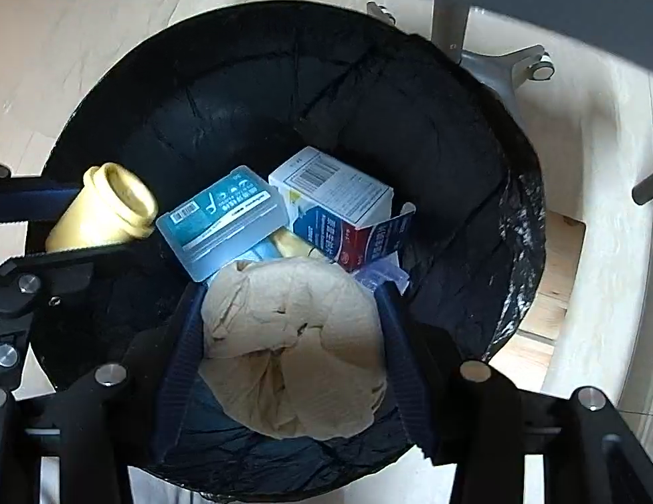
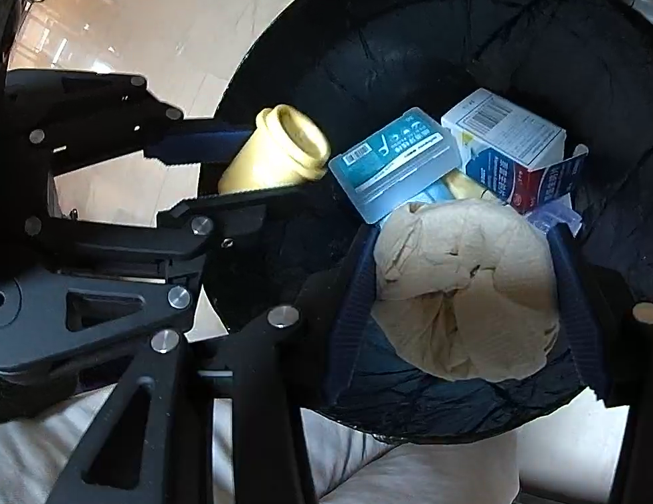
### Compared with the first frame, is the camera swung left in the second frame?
Yes.

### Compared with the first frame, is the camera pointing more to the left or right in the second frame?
Left.

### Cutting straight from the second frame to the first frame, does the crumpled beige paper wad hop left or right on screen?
Left.

